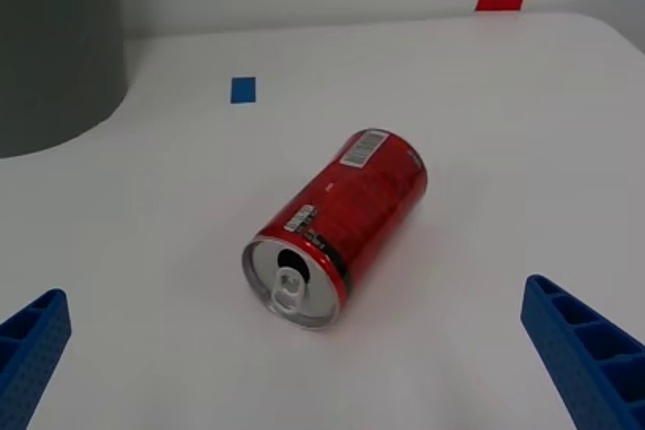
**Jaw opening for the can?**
4.6cm

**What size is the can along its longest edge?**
11.1cm

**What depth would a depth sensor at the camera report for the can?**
26.8cm

